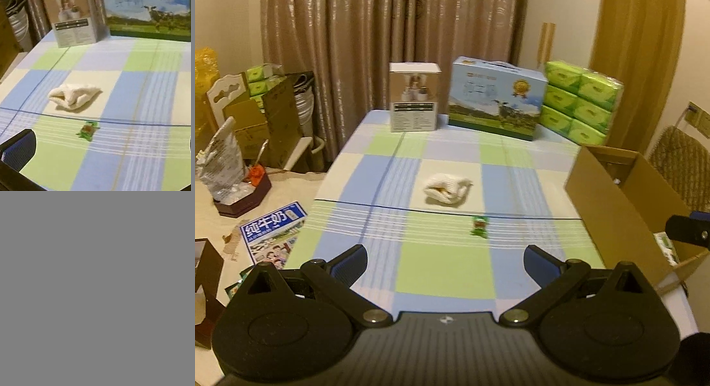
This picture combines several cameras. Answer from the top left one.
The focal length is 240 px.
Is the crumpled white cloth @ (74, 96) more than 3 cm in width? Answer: Yep.
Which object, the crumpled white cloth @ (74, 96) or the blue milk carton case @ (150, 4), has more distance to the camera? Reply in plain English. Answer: Of the crumpled white cloth @ (74, 96) and the blue milk carton case @ (150, 4), the more remote from the camera is the blue milk carton case.
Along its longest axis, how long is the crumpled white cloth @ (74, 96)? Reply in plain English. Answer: Measured along its longest side, the crumpled white cloth @ (74, 96) is about 9.9 cm.
